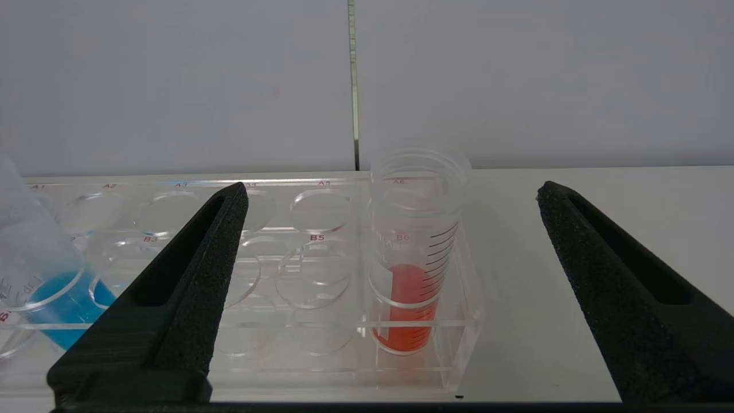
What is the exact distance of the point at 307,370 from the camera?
194 millimetres

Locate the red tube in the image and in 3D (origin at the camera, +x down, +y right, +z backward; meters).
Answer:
(414, 253), at (0.016, 0.017, -0.123)

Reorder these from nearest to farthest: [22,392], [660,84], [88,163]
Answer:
[22,392] → [660,84] → [88,163]

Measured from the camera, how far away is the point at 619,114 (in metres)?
0.301

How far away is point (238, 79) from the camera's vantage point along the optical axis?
0.877 ft

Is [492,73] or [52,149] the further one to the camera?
[52,149]

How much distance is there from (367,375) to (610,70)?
0.276 m

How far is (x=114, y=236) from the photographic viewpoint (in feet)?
0.646

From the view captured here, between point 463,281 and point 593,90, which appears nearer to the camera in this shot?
point 463,281

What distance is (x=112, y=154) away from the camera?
0.309 metres

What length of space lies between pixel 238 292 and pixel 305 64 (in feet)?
0.526

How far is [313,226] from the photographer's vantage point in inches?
10.02

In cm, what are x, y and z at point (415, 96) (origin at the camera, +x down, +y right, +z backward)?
(-8.2, 4.0, -28.4)

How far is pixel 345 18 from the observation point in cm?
24.1

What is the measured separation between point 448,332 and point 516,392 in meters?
0.044

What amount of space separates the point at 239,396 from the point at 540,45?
0.292 meters

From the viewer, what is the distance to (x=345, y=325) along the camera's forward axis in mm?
202

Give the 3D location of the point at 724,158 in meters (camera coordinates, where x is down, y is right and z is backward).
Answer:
(-0.042, 0.333, -0.338)
